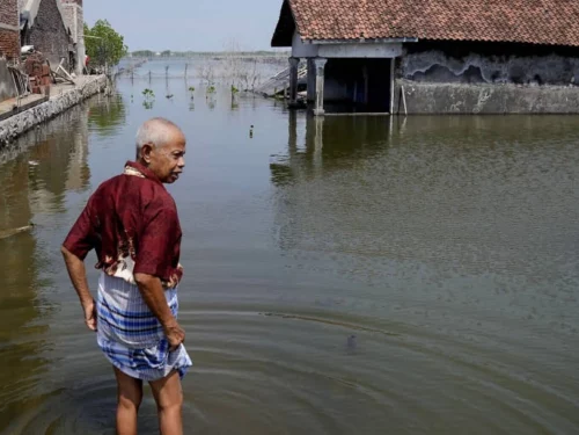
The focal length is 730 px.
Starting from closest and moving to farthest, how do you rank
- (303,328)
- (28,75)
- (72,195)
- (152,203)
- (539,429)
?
(152,203), (539,429), (303,328), (72,195), (28,75)

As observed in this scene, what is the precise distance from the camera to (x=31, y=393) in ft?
13.7

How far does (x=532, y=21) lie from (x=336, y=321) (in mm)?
19649

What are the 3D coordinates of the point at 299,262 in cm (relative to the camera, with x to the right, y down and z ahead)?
(9, 44, 703)

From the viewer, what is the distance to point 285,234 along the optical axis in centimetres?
809

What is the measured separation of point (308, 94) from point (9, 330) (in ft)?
70.5

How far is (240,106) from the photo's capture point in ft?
86.4

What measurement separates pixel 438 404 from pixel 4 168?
33.1ft

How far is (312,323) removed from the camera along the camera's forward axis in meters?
5.53

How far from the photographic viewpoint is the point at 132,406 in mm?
3273

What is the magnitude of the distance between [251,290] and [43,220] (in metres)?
3.60

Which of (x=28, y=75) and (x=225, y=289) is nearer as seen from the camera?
(x=225, y=289)

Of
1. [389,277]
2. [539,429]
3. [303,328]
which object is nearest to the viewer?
[539,429]

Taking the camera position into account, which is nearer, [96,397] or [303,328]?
[96,397]

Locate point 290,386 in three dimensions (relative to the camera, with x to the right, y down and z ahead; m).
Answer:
(0.00, 1.04, 4.45)

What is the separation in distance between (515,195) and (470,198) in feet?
2.39

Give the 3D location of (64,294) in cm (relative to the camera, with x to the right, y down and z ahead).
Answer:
(-188, 64, 596)

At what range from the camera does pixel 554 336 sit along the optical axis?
5.36m

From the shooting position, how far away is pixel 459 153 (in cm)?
1417

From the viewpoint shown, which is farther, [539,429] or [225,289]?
[225,289]

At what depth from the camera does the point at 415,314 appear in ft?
18.8

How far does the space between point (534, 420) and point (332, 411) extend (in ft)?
3.67

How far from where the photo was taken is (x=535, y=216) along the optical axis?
9047 millimetres
